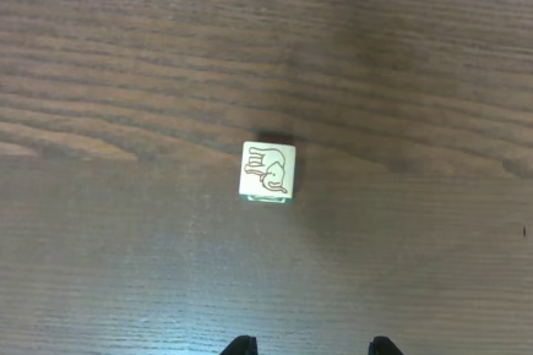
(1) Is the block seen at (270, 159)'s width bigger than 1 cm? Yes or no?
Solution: yes
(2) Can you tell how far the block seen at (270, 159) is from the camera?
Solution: Its depth is about 0.226 m.
